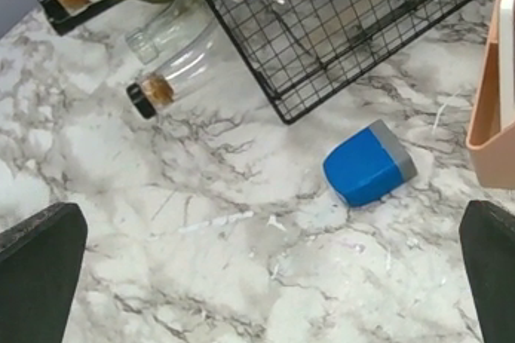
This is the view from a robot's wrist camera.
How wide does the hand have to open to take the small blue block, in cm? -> About 5.2 centimetres across.
